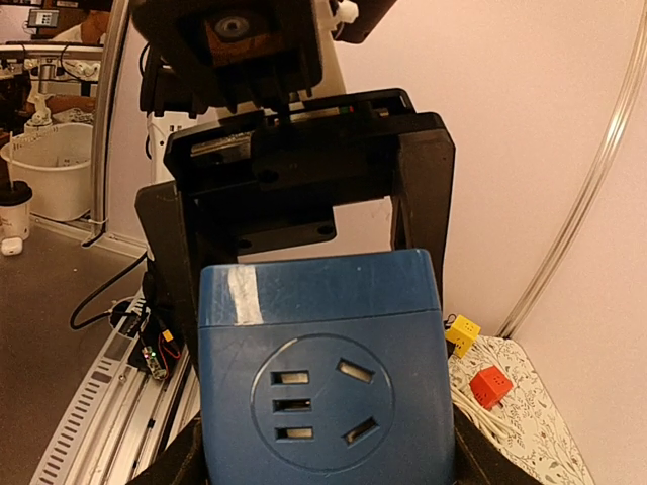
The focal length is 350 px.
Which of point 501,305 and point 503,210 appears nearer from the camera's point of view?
point 503,210

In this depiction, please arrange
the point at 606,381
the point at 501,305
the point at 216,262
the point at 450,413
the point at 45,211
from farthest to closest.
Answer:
the point at 501,305
the point at 45,211
the point at 606,381
the point at 216,262
the point at 450,413

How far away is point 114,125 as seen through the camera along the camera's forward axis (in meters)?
0.55

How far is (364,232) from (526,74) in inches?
17.96

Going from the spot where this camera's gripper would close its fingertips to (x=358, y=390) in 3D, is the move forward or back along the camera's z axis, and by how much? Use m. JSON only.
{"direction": "back", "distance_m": 0.025}

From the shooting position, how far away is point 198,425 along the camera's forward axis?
73 millimetres

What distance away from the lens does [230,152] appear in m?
0.12

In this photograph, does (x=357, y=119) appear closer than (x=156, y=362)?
Yes

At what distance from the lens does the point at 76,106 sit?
952 millimetres

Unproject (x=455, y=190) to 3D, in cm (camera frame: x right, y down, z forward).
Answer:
(25.7, -9.9, 64.2)

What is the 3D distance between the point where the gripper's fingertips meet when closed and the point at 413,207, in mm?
70

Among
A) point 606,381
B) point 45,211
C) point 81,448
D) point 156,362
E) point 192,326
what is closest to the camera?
point 192,326

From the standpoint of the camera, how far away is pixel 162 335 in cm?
46.6

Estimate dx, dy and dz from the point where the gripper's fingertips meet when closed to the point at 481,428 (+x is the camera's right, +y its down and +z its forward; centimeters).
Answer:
(26.7, 26.9, 39.6)

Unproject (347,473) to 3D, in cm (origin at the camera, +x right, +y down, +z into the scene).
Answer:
(0.5, 4.9, 6.1)

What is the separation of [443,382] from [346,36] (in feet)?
0.52

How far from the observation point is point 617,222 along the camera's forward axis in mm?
545

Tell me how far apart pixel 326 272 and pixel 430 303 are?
0.97 inches

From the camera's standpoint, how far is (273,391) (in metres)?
0.07

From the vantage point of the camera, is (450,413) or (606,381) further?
(606,381)

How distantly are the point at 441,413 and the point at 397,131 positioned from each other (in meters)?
0.09

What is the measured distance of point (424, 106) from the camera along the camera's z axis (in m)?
0.56

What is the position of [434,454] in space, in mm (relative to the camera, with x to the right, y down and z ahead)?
(23, 45, 61)

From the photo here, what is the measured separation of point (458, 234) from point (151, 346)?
0.61 metres

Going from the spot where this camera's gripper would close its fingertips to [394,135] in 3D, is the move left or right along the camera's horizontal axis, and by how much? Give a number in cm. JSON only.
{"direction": "right", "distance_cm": 2.2}

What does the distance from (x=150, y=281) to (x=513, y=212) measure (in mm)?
695

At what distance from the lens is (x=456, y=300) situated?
77.0 cm
